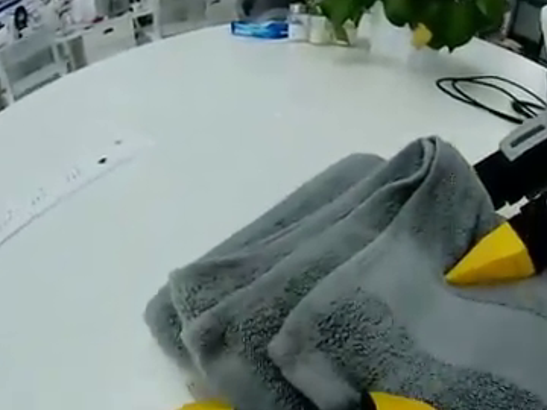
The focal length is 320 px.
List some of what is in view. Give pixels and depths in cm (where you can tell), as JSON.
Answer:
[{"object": "white table", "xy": [41, 277], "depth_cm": 18.0}, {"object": "black cable", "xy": [480, 87]}, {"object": "blue box", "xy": [248, 26], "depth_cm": 69.9}, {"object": "grey towel", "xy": [359, 293], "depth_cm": 12.6}]

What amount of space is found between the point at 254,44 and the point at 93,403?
0.672 m

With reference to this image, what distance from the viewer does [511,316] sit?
4.59 inches

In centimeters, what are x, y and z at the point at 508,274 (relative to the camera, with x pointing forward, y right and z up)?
(12.5, 11.4, -3.1)

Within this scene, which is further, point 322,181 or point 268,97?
point 268,97

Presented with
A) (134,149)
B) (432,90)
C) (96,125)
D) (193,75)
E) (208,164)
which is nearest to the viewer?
(208,164)

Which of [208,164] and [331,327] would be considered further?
[208,164]

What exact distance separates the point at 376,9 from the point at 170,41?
1.721 feet

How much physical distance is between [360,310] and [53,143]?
0.408 m

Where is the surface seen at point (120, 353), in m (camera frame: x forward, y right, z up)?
(0.140, -0.081, -0.072)

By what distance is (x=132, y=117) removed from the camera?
36.0cm

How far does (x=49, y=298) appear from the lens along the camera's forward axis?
0.546 feet

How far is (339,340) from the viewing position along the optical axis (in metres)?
0.114

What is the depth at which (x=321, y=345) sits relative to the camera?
0.369ft

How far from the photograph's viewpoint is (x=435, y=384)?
0.102 meters

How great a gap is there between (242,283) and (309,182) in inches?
3.09

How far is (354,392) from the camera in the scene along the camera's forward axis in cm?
10.2

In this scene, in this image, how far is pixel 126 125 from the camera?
1.130ft
